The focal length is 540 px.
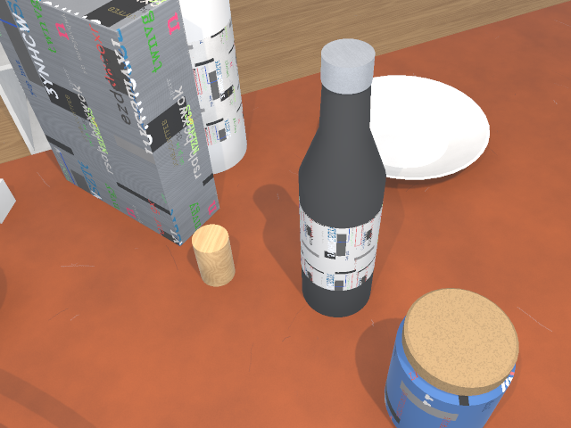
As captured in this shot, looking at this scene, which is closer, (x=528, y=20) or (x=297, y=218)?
(x=297, y=218)

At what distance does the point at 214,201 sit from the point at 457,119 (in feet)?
0.945

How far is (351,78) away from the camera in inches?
11.59

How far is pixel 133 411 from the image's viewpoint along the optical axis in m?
0.404

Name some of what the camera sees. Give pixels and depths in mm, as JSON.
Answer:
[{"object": "plate", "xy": [425, 127], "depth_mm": 606}, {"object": "bottle", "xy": [341, 186], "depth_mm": 342}]

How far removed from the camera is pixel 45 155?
607mm

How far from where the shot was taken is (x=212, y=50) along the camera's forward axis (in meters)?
0.475

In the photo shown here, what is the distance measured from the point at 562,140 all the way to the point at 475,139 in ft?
0.342

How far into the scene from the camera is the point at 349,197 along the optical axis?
13.62 inches

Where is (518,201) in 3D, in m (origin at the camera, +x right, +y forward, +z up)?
(0.230, 0.530, 0.012)

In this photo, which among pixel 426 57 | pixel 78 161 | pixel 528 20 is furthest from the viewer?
pixel 528 20

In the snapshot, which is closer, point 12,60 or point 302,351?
point 302,351

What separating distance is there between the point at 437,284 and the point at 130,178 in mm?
286

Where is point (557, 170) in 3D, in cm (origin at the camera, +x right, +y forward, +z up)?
(28.1, 55.7, 4.5)

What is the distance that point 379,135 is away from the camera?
59.9 cm

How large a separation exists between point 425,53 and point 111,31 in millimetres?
482

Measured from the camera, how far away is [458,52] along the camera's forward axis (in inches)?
28.06

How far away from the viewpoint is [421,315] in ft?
1.089
